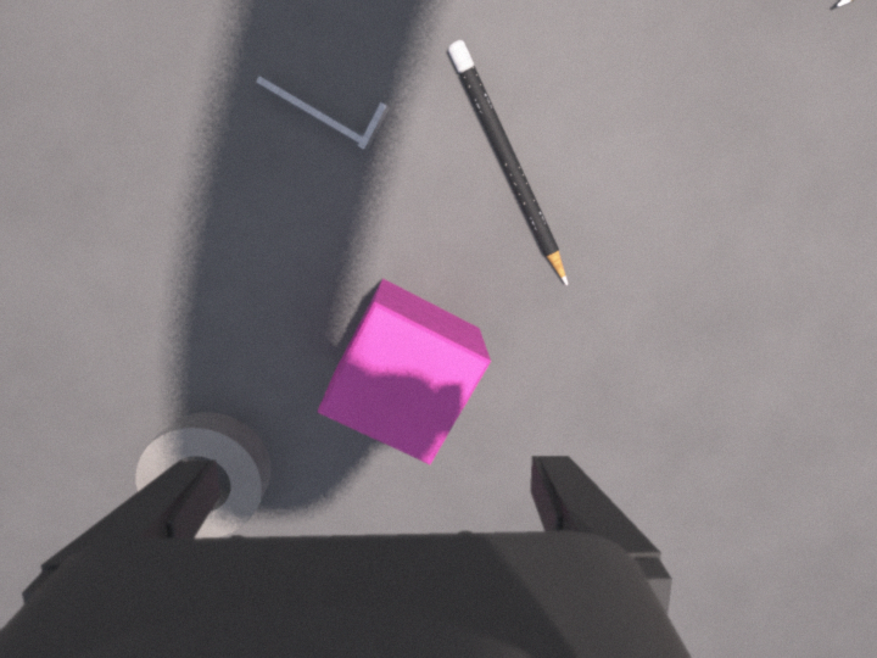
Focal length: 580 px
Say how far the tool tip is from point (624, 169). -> 20.5 centimeters
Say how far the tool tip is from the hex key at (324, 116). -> 18.4 centimeters
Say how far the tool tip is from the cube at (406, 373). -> 10.6 centimeters
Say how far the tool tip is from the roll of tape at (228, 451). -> 17.8 centimeters
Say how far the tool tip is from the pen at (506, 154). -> 17.8 centimeters
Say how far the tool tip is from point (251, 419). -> 18.8 centimeters
